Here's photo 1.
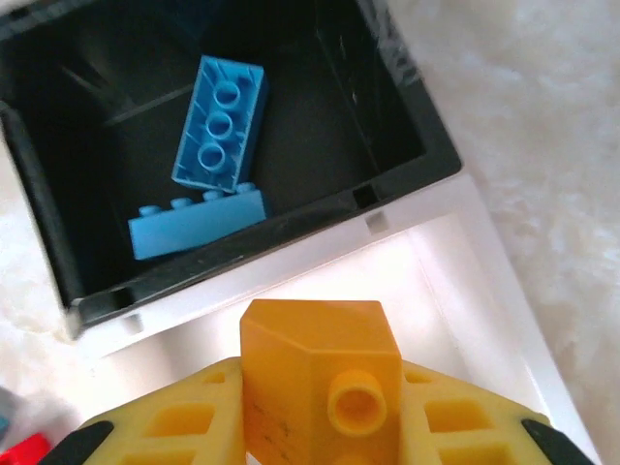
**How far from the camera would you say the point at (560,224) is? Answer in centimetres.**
20

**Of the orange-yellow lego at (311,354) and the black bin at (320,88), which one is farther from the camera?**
black bin

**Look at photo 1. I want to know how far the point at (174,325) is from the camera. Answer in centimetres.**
13

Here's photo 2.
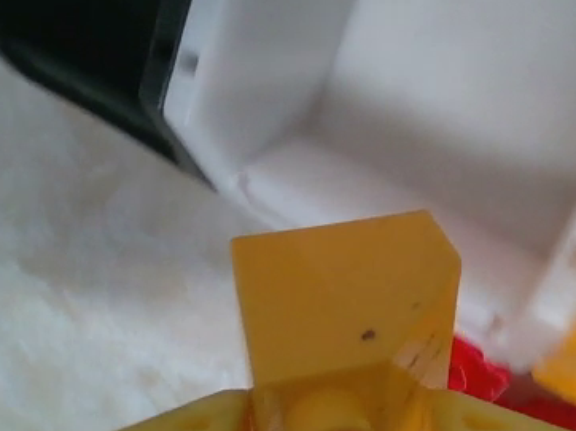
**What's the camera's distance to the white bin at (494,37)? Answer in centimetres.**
20

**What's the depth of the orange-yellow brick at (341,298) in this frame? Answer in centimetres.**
9

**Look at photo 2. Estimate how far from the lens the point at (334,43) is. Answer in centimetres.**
23

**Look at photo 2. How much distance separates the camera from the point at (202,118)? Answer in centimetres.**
18

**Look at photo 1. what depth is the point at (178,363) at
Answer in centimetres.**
20

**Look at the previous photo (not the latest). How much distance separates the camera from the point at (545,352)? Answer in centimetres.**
12

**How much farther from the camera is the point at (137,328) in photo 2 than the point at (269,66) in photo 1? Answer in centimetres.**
11

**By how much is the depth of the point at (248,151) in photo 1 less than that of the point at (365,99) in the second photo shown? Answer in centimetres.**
4

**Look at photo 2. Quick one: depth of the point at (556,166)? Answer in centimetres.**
20

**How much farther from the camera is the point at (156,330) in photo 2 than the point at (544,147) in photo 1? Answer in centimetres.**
11

